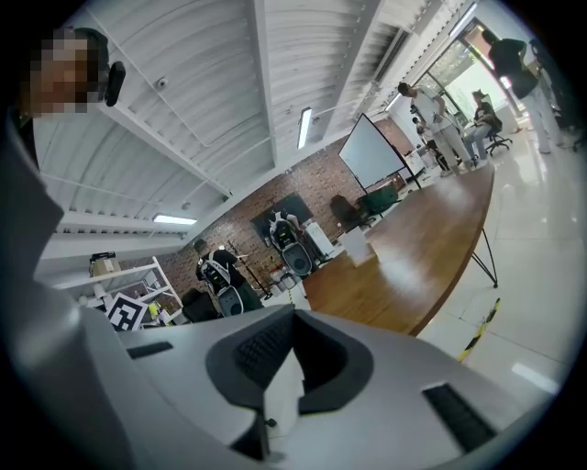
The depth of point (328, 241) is 3.3 metres.
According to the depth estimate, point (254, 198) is 3.7 metres from the camera.
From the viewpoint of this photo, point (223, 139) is 2.0 metres away.
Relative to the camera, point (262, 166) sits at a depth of 3.6 metres.
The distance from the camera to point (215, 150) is 2.1 metres.
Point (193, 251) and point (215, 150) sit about 3.0 metres from each other.
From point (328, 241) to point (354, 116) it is 4.4 metres.
